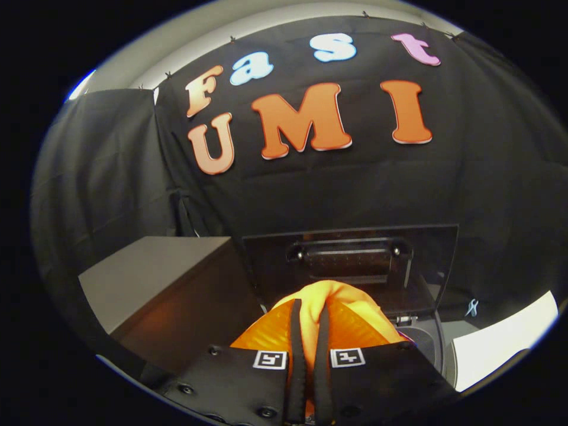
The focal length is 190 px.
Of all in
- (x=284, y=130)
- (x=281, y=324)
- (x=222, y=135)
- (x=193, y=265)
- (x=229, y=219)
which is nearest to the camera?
(x=281, y=324)

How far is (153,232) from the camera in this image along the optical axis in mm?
924

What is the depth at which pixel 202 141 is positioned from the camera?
920 mm

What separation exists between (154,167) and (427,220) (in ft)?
4.891

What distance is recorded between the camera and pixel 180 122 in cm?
93.5

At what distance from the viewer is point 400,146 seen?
1.957ft

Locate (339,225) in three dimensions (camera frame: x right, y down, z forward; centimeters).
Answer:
(24.4, 6.2, 81.9)

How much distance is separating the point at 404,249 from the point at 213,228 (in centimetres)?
107.0

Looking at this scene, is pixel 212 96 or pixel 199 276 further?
pixel 212 96

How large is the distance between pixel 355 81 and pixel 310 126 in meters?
0.312

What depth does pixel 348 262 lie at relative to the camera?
33.9 centimetres

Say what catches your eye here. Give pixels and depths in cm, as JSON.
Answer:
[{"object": "washing machine lid", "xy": [351, 260], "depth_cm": 33.6}, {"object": "orange garment", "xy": [340, 308], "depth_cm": 11.4}]

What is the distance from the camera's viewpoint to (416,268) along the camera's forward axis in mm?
304

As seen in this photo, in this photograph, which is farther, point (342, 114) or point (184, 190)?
point (184, 190)

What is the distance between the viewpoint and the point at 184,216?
3.612 ft

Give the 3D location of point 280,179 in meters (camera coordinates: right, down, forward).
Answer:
(-0.017, -0.171, 0.843)

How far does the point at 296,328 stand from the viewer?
9.4 cm

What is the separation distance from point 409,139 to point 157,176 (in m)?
1.326
